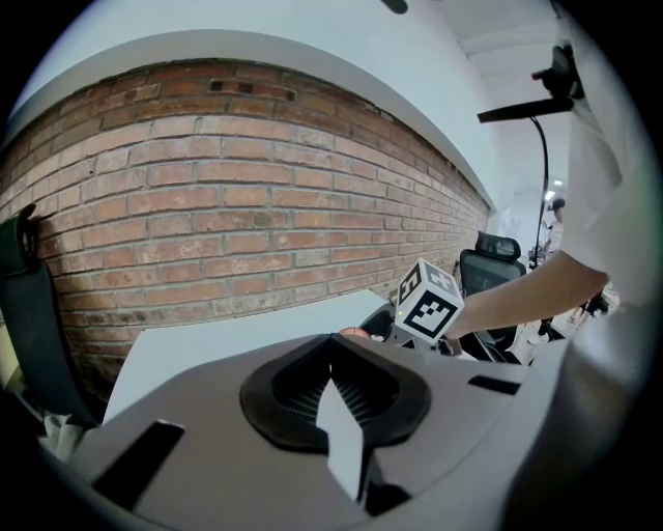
Question: Please determine how far apart the spot at (353, 386) and the spot at (296, 135) are. Report lengths in cm. Just the number.
Answer: 50.7

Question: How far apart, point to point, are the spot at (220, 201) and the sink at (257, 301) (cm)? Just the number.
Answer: Sink not found.

